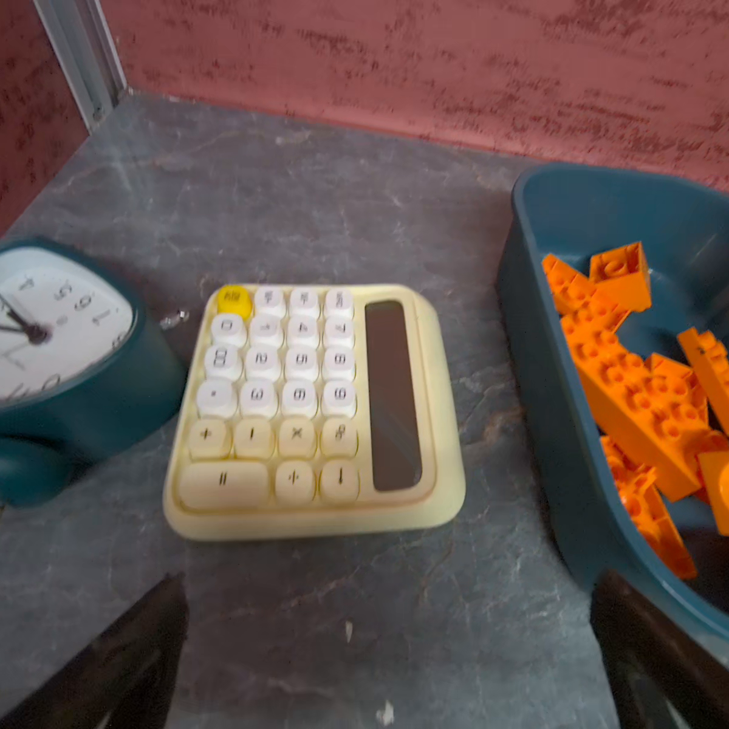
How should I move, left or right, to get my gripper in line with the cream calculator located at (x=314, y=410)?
Left.
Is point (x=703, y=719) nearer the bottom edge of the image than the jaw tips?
Yes.
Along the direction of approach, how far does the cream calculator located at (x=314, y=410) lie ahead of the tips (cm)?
Approx. 9.5 cm.
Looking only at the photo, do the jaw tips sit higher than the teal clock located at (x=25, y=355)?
No.
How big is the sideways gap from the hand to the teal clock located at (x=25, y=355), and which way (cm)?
14.2 cm to the left.
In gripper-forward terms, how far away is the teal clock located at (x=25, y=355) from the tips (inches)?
Approx. 3.2 in.
